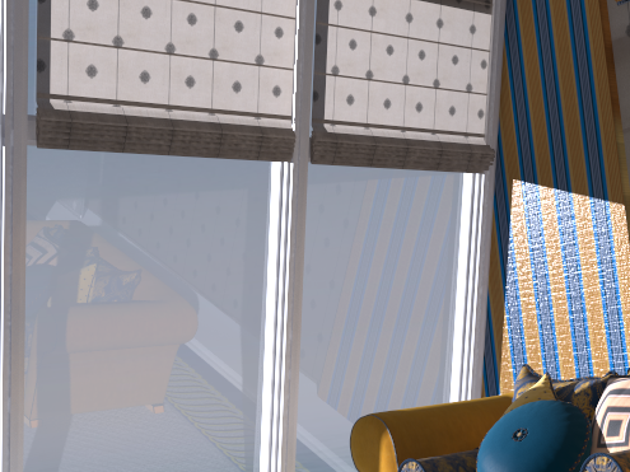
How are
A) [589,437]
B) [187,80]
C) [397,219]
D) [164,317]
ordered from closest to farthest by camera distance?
1. [589,437]
2. [187,80]
3. [164,317]
4. [397,219]

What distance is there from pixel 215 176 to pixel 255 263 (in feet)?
8.16

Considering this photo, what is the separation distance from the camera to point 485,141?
6.87 metres

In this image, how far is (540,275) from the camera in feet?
21.7

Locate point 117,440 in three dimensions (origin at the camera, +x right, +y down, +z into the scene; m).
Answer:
(-4.72, 4.96, 27.91)

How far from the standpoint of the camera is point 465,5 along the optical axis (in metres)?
6.69

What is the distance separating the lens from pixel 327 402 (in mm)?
30466

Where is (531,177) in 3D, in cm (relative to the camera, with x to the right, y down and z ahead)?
(129, -35, 669)

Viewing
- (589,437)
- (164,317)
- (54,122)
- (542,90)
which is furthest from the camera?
(164,317)

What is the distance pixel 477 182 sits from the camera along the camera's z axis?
6905 millimetres

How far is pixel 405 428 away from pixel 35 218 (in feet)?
79.8

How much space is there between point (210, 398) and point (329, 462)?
3796 mm

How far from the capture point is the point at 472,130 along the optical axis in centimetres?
681

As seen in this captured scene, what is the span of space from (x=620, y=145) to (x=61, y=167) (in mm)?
23584

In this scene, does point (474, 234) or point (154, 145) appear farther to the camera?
point (474, 234)

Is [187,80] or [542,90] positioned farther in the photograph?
[542,90]

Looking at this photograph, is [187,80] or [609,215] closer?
[187,80]

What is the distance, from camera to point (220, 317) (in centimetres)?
2952

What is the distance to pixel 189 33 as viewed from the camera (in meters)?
5.64

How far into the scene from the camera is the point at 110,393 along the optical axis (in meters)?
27.9

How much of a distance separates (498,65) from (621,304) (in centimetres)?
169

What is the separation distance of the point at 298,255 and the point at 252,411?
24.0m

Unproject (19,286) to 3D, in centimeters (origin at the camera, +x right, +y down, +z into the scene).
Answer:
(-129, 23, 520)
